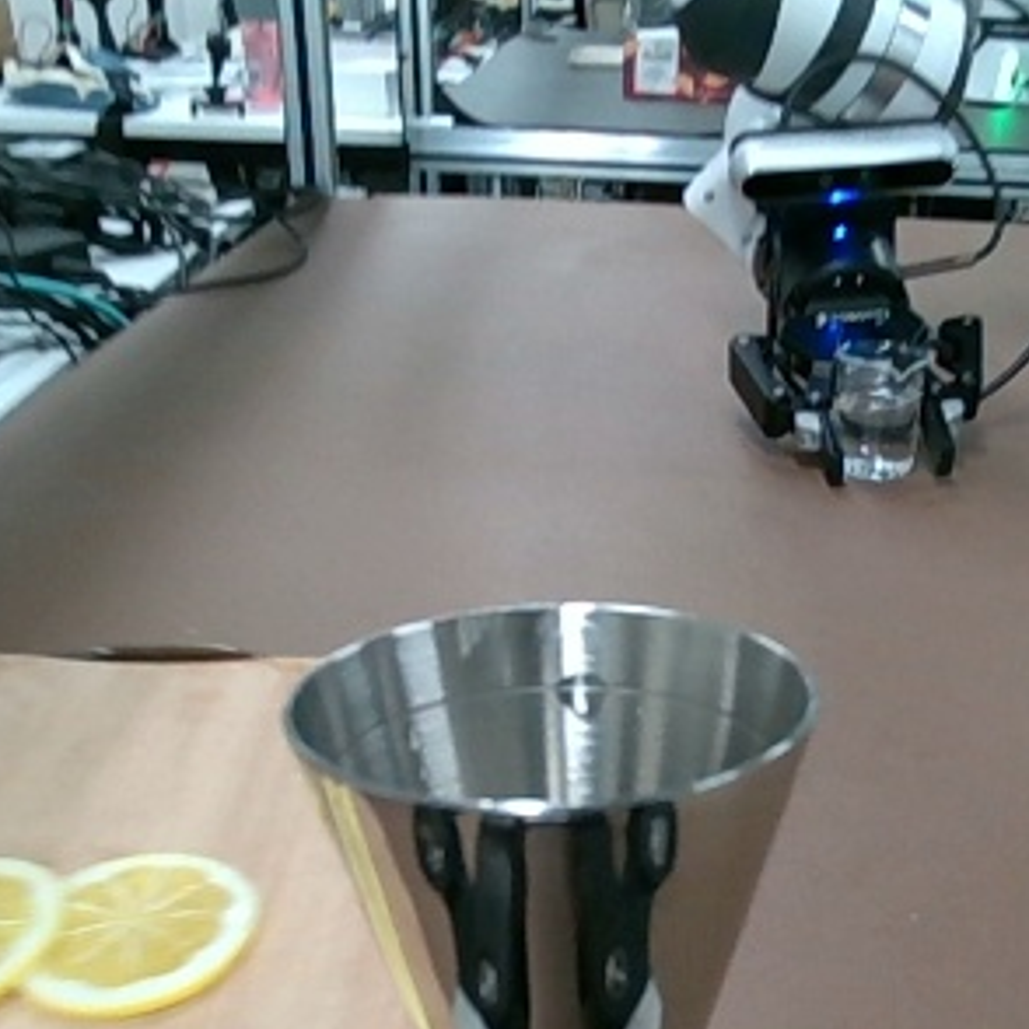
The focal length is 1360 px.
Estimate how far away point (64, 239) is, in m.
1.014
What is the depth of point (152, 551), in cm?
57.8
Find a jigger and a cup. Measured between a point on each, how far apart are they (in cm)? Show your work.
Jigger: pixel (554, 894), depth ≈ 10.9 cm
Cup: pixel (880, 376), depth ≈ 66.4 cm
Difference across the image ≈ 19.6 cm
Depth difference = 66.4 - 10.9 = 55.5 cm
Straight-line distance = sqrt(difference across the image^2 + depth difference^2) = sqrt(19.6^2 + 55.5^2) = 58.9 cm
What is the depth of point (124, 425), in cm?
72.2
